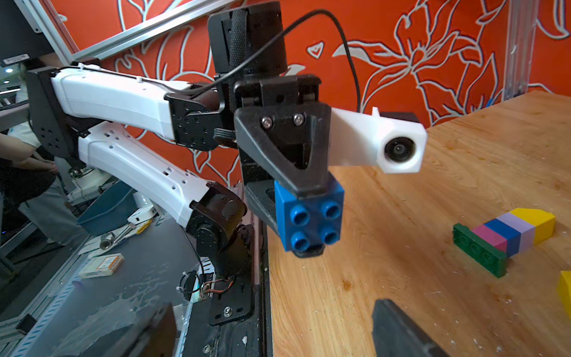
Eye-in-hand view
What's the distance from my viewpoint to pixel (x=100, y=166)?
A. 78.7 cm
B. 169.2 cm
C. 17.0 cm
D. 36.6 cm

D

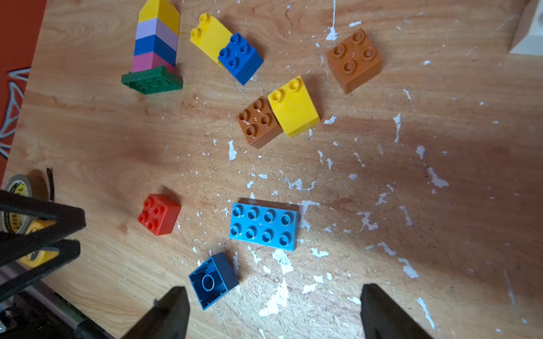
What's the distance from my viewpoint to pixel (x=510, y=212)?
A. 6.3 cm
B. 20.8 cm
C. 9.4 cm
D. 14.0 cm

D

